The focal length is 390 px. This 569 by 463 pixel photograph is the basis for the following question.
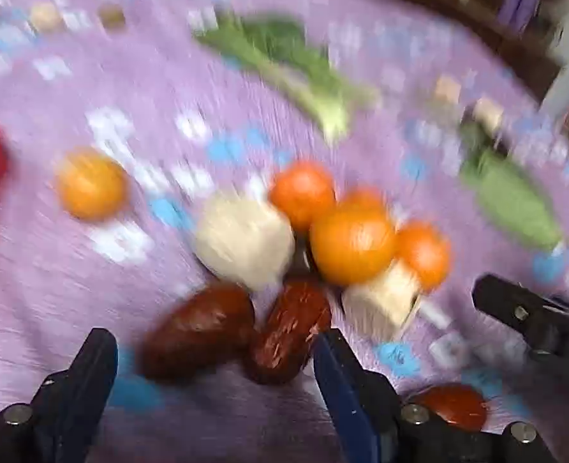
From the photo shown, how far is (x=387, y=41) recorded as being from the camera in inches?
17.89

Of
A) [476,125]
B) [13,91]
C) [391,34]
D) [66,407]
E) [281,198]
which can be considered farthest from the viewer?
[391,34]

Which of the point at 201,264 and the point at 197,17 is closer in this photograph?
the point at 201,264

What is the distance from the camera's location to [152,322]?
5.86 inches

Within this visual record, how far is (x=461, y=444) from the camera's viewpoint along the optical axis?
7.2cm

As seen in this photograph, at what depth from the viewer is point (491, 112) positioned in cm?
35.0

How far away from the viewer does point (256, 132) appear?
24.3 cm

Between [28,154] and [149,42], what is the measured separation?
165mm

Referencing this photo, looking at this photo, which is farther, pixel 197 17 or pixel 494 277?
pixel 197 17

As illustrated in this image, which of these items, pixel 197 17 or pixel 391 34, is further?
pixel 391 34

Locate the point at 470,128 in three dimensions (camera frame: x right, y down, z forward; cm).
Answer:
(18.2, -9.7, 33.8)

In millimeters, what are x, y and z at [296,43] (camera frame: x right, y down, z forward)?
(16, -166, 321)

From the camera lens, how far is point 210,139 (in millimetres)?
228

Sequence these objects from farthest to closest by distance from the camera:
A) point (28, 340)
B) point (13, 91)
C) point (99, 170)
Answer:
point (13, 91), point (99, 170), point (28, 340)

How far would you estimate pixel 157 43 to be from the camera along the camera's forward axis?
29.5 centimetres

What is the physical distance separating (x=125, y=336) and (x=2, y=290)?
0.195 ft

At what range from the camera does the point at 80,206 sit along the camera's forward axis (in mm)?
156

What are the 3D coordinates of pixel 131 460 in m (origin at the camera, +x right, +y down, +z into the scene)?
(-0.050, 0.081, 0.112)

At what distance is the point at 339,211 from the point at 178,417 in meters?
0.100

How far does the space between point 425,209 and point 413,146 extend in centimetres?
6.9

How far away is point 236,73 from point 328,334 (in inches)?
9.28

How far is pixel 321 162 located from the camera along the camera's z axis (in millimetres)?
240

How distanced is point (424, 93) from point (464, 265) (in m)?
0.223
